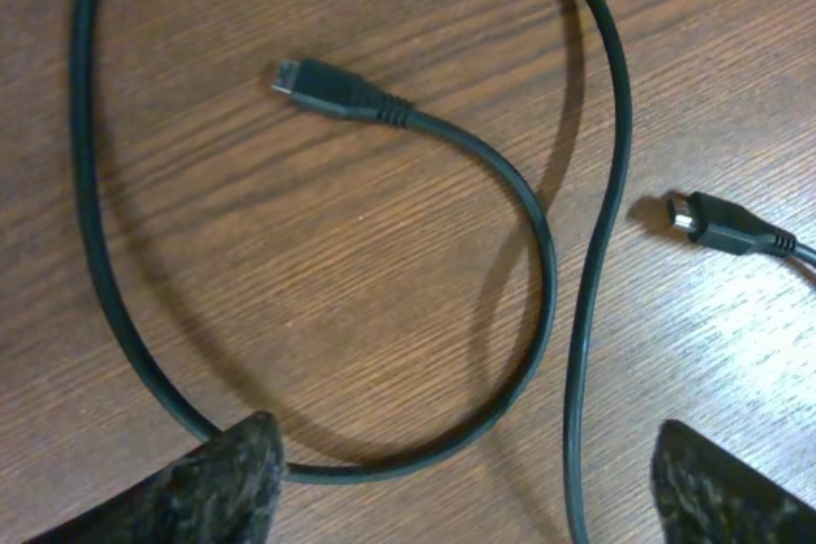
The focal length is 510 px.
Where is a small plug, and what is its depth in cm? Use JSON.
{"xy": [720, 225], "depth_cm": 18.1}
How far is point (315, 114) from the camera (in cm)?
17.0
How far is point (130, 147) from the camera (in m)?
0.160
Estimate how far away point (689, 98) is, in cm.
19.5
